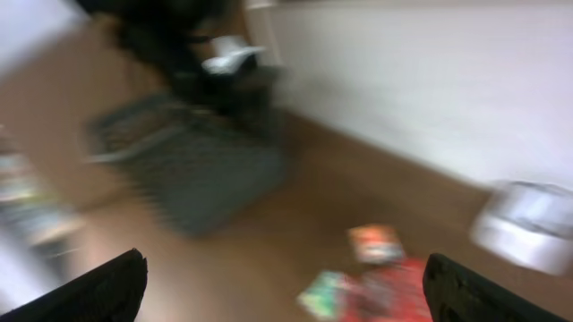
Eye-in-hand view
Input: Are the camera and the point at [326, 118] separated by more than 800 millimetres?
Output: Yep
Input: depth check: the point at [190, 257] vs the point at [530, 235], which is farther
Tell me briefly.
Output: The point at [190, 257] is farther.
Input: Please estimate how far the point at [181, 192] lies from the point at [425, 37]. Tell me briefly.
Output: roughly 595 millimetres
Input: Where along the depth axis is the point at [425, 37], counting from the camera? Tell me briefly.
Output: The camera is 577 millimetres from the point at [425, 37].
Input: Say how far the point at [190, 257] is from the point at [474, 153]. Tell me briefly.
Output: Straight line: 657 millimetres.
Input: how far away is the point at [195, 284] from the camera in this shot
Tell me briefly.
Output: Maybe 582 millimetres.
